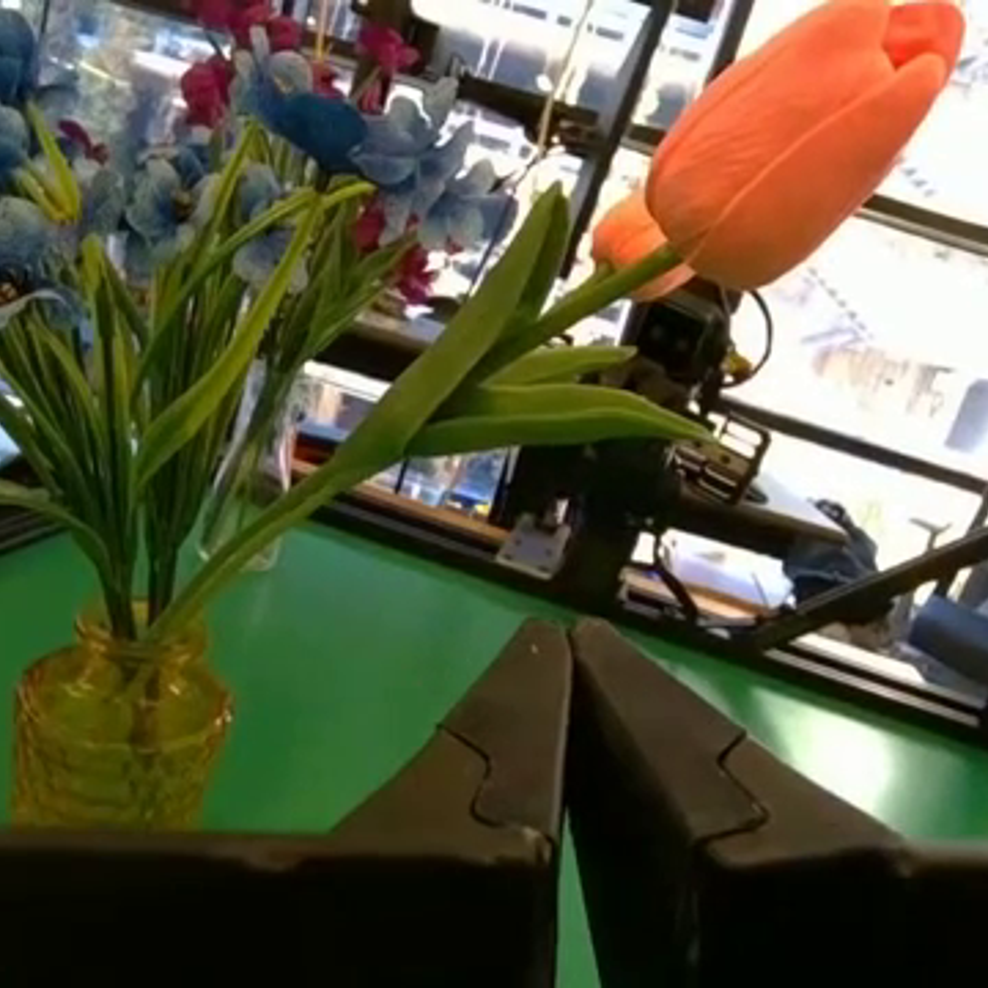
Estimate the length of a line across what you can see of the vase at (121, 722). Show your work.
Actual size ≈ 7.4 cm
Edges: (14, 719), (225, 726)
Apparent size = √((225 − 14)² + (726 − 719)²) = 211 px
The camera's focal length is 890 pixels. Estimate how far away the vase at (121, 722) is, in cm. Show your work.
Depth = focal length × actual size ÷ apparent size = 890 × 7.4 ÷ 211 = 31.2 cm
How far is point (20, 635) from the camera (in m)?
0.470
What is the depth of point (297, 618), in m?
0.591
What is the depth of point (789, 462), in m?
3.598
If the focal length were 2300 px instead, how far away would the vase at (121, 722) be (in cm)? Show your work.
Depth = focal length × actual size ÷ apparent size = 2300 × 7.4 ÷ 211 = 80.7 cm
